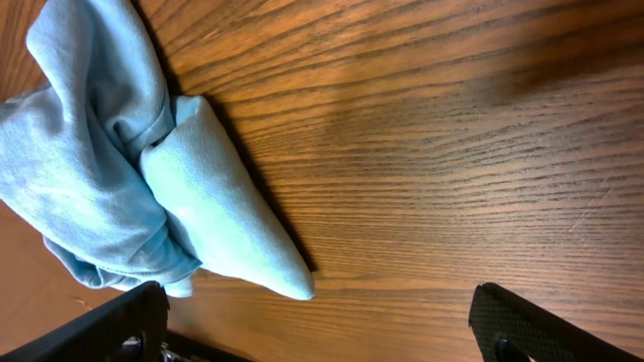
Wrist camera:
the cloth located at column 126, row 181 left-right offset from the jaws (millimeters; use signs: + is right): -108
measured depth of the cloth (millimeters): 181
